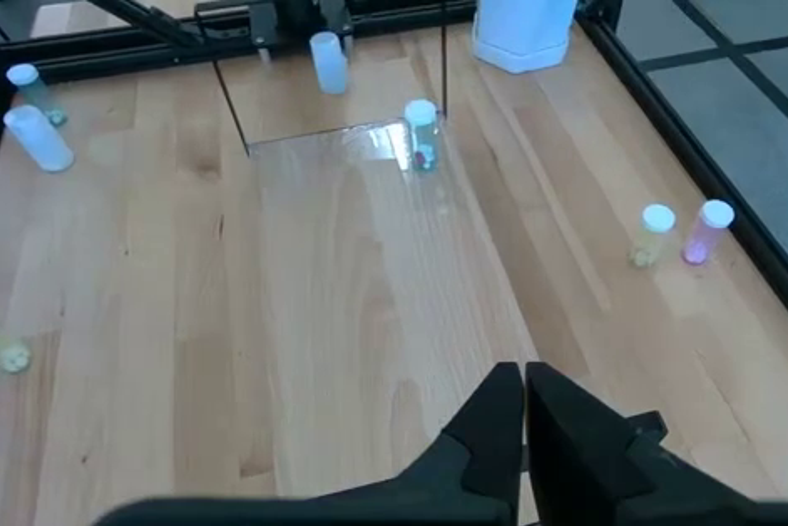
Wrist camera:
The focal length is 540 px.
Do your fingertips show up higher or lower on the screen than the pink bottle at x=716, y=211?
lower
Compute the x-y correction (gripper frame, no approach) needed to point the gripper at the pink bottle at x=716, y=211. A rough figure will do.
right 0.21 metres; down 0.04 metres
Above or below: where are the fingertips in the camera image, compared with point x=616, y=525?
above
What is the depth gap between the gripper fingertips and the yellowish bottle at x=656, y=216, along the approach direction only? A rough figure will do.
0.36 metres
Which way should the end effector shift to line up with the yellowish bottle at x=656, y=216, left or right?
right
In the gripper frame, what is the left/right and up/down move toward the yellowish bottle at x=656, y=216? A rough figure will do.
right 0.15 metres; down 0.04 metres
